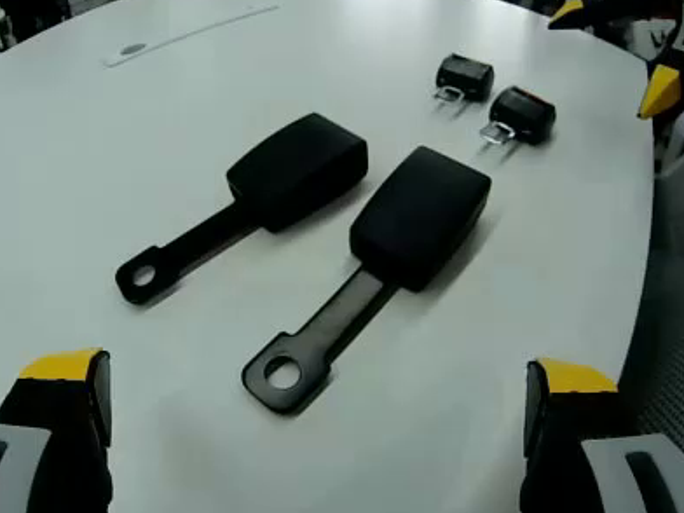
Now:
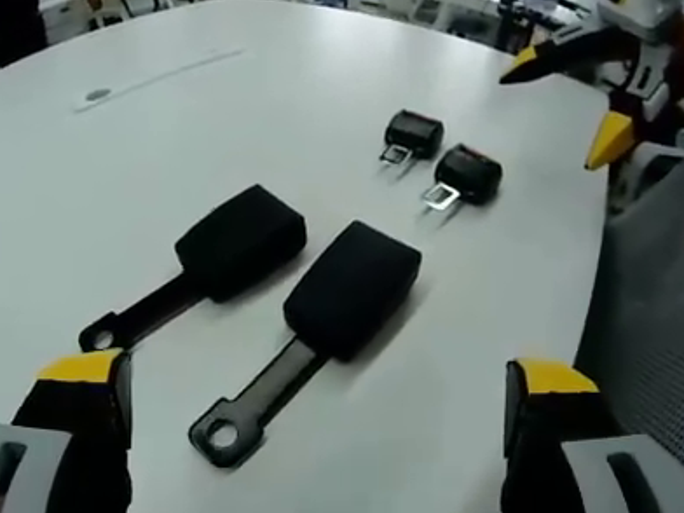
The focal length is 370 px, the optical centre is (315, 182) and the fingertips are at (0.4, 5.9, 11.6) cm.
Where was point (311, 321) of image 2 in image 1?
[379, 249]
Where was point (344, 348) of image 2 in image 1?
[415, 277]
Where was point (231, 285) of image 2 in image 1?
[287, 214]
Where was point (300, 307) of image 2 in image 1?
[367, 234]
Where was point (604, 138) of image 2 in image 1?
[655, 89]
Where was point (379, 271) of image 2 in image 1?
[449, 195]
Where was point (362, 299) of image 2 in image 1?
[435, 222]
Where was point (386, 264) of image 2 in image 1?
[456, 188]
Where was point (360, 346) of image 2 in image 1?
[431, 275]
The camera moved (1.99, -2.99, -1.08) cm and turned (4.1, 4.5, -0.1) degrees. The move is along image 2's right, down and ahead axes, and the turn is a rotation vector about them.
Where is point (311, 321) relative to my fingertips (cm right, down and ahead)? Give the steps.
Match in image 1: (379, 249)
Lens distortion: too large to triangulate
Depth ≈ 18.0 cm
Right of the camera ≈ -0.2 cm
Down from the camera ≈ 7.1 cm
From the fingertips = (right, down, depth) − fingertips = (-0.2, 7.1, 18.0) − (0.4, 5.9, 11.6) = (-0.6, 1.2, 6.4) cm
Would closing now pinch that exact spot? no
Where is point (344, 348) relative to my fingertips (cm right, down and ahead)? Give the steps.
Match in image 1: (415, 277)
Lens distortion: too large to triangulate
Depth ≈ 17.0 cm
Right of the camera ≈ 1.4 cm
Down from the camera ≈ 8.2 cm
From the fingertips = (right, down, depth) − fingertips = (1.4, 8.2, 17.0) − (0.4, 5.9, 11.6) = (1.0, 2.3, 5.4) cm
Would closing now pinch that exact spot? no
